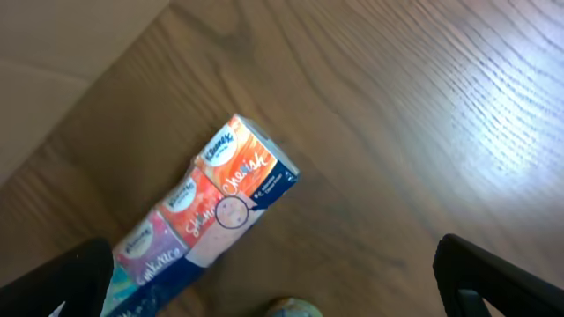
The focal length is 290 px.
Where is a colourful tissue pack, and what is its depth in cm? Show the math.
Location: (243, 173)
Edge pixels: (160, 201), (216, 257)
Apparent size = √((216 − 160)² + (257 − 201)²) = 79 px
Actual size ≈ 6.8 cm
Depth = focal length × actual size / apparent size = 290 × 6.8 / 79 = 25.0 cm
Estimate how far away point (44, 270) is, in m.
0.068
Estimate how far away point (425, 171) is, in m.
0.262
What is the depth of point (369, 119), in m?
0.268
